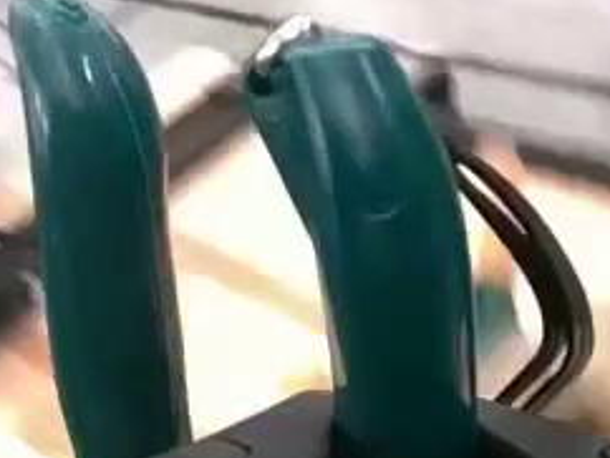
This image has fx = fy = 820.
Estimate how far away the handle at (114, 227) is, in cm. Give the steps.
True size: about 1.5 cm
Endpoints: (38, 237), (168, 221)
Size in pixels = sqrt((168 - 38)^2 + (237 - 221)^2) = 131 px
Depth = focal length * true size / size in pixels = 820 * 1.5 / 131 = 9.4 cm
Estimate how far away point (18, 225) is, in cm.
71.8
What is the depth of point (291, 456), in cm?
7.2
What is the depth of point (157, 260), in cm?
9.5
